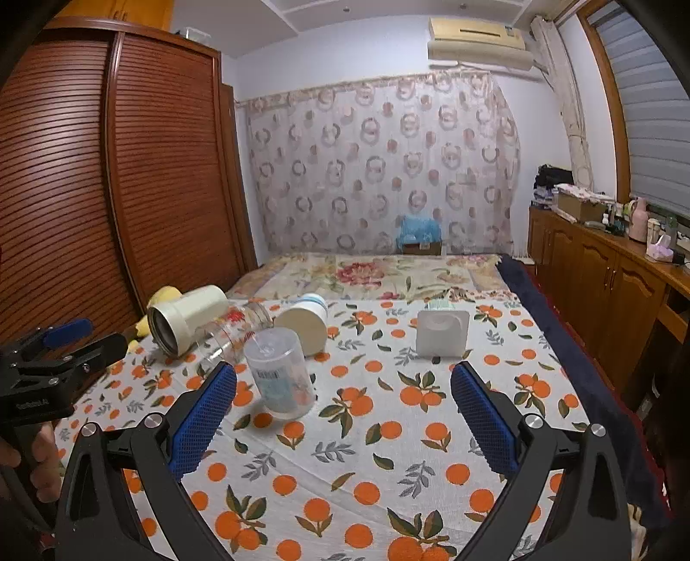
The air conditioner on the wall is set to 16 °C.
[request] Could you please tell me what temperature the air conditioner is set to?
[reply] 16 °C
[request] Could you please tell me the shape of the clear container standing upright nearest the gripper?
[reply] It is roughly cylindrical.
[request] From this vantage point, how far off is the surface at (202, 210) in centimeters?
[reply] 113.7
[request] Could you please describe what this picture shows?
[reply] A robot gripper with blue pads faces several containers lying or standing on a cloth printed with oranges, in a room with wooden cabinets and a patterned curtain.
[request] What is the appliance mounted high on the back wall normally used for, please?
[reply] Cooling or heating the room
